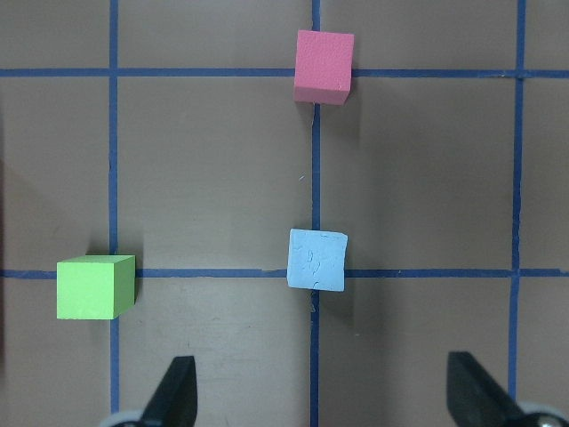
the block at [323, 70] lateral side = right
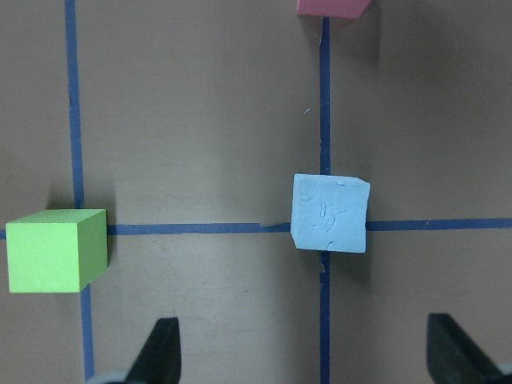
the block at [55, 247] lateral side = left
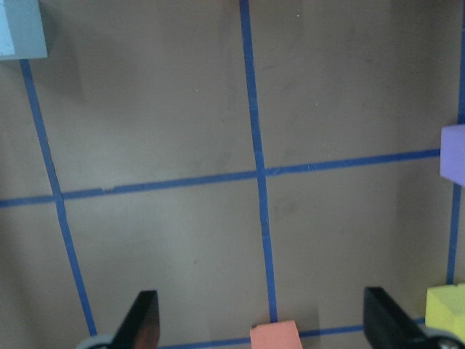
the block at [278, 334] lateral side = right
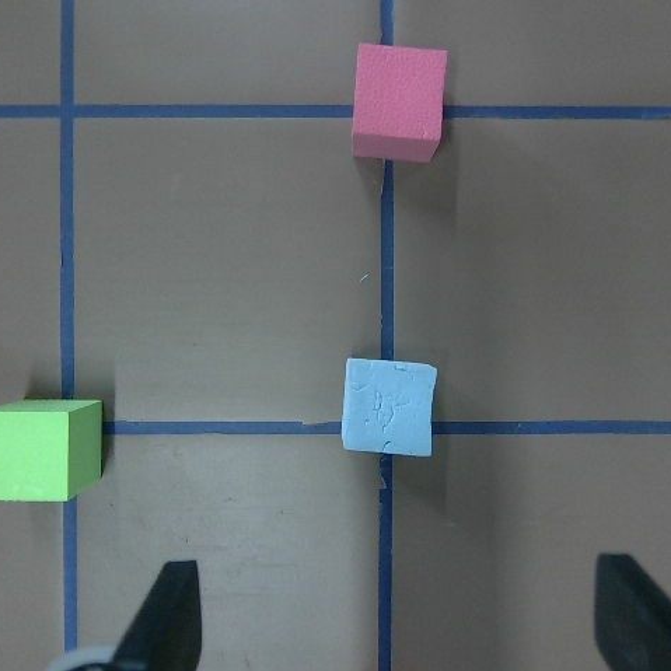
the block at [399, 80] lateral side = right
